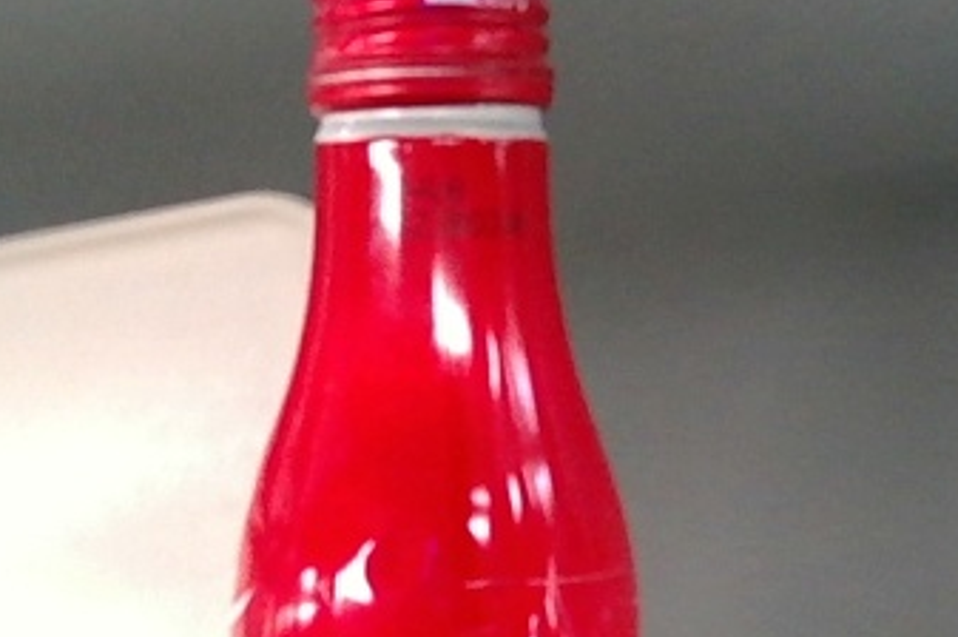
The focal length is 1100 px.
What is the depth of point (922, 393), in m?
0.317
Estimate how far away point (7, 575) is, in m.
0.360
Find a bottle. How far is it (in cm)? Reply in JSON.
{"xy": [436, 581], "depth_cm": 12.5}
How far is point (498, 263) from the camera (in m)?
0.127
